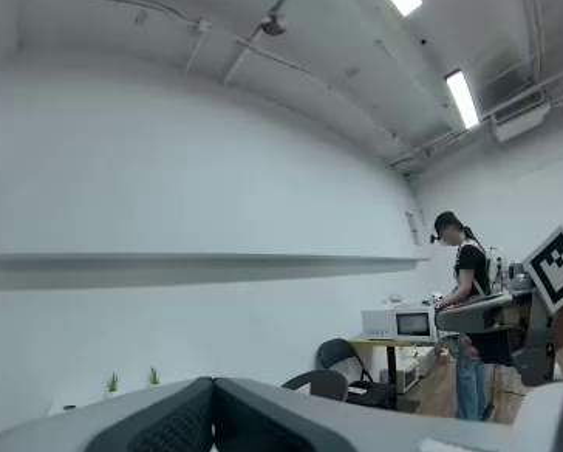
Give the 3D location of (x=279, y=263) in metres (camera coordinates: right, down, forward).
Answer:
(-0.012, 0.291, 1.821)

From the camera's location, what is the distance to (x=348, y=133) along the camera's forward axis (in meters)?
3.34

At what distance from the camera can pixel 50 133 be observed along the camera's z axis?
869 millimetres

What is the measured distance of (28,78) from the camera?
0.85 metres

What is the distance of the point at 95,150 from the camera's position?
40.22 inches

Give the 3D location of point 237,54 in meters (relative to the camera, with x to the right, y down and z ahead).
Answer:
(-0.291, -1.488, 1.831)

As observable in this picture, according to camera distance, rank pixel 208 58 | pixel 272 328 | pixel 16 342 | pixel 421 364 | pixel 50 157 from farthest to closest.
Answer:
pixel 421 364 > pixel 208 58 > pixel 272 328 > pixel 50 157 > pixel 16 342

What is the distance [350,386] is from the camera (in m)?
1.69

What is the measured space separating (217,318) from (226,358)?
0.26 m

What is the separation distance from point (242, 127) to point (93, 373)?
202.0 cm

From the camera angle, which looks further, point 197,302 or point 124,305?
point 197,302

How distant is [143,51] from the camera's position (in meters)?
1.50

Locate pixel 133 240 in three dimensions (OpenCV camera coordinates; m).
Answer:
(-0.722, 0.055, 1.001)

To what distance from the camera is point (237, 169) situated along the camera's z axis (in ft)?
5.50

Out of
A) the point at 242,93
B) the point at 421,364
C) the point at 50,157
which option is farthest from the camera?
the point at 421,364

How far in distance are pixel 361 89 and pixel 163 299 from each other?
10.343 ft

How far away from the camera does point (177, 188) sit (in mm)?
1287

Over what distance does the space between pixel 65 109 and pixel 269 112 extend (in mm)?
1780

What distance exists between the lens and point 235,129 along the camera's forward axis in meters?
1.85

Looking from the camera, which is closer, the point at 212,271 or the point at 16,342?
the point at 16,342

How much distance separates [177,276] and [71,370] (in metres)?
0.78

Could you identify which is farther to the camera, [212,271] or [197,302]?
[212,271]

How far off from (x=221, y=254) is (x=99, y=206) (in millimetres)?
737
